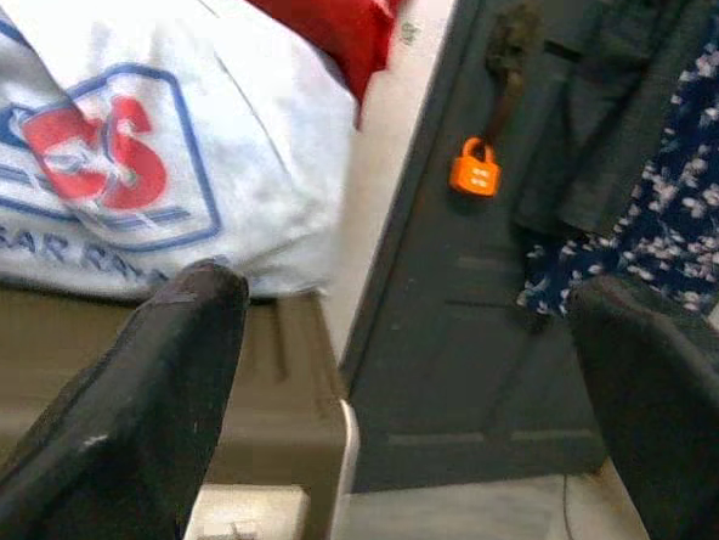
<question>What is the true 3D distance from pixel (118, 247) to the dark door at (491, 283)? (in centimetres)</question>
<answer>67 cm</answer>
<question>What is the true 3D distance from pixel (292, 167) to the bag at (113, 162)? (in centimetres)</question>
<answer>11 cm</answer>
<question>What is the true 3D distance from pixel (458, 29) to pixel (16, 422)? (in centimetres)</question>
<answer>62 cm</answer>
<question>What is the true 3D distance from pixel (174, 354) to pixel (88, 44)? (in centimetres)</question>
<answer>26 cm</answer>
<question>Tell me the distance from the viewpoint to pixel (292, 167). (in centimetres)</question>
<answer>33 cm</answer>
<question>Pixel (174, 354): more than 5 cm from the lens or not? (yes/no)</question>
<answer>yes</answer>
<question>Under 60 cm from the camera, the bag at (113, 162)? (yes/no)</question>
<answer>yes</answer>
